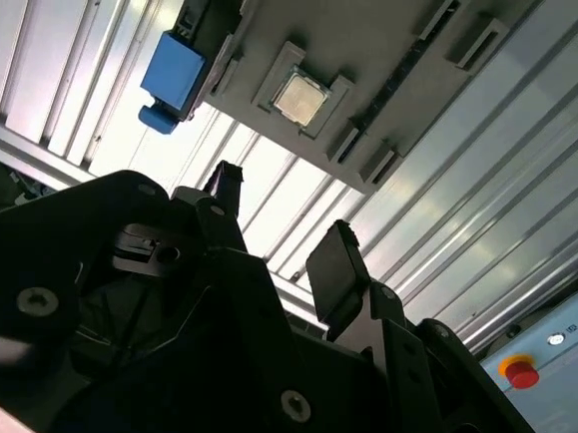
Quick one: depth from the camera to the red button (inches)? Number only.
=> 16.0
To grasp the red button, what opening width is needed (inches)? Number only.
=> 1.0
